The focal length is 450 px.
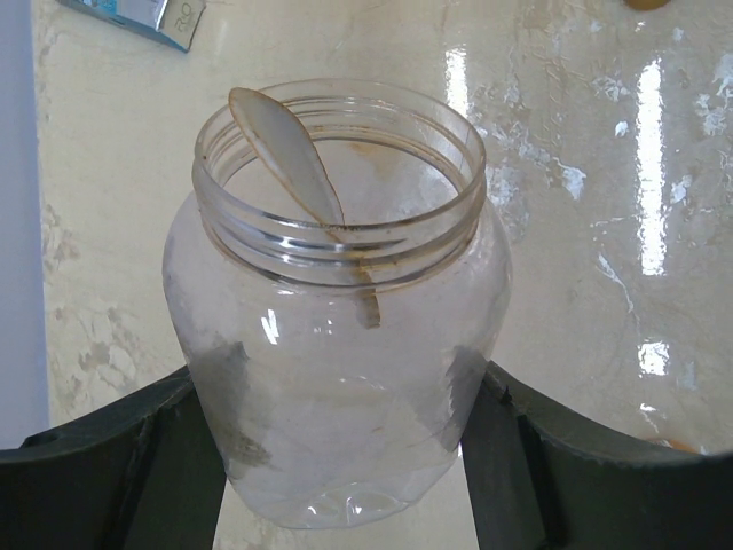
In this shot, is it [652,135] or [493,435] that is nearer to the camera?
[493,435]

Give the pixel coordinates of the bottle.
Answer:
(344, 378)

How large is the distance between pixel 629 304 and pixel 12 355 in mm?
605

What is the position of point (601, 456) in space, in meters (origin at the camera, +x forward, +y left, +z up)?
(0.062, -0.032, -0.025)

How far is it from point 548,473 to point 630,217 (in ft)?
0.996

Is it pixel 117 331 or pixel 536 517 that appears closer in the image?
pixel 536 517

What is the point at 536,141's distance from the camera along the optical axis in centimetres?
33.6

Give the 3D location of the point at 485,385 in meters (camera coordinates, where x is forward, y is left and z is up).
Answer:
(0.107, -0.027, -0.026)

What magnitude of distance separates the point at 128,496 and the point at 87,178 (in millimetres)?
507

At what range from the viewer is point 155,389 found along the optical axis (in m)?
0.101

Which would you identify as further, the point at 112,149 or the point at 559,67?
the point at 112,149

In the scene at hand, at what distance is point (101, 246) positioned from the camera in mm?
477

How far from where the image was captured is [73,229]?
1.604 feet

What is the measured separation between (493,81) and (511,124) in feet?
0.121

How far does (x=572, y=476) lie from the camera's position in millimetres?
60

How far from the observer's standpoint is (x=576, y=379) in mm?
331

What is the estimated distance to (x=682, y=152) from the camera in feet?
1.005

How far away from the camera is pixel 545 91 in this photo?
33.3 cm

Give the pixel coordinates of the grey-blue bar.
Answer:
(142, 14)
